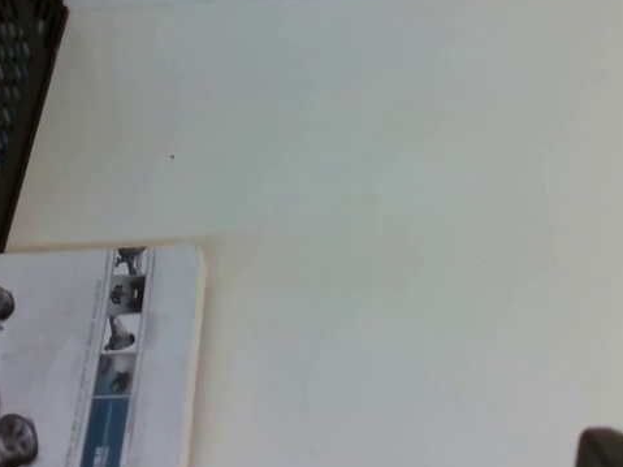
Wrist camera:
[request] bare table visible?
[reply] Yes
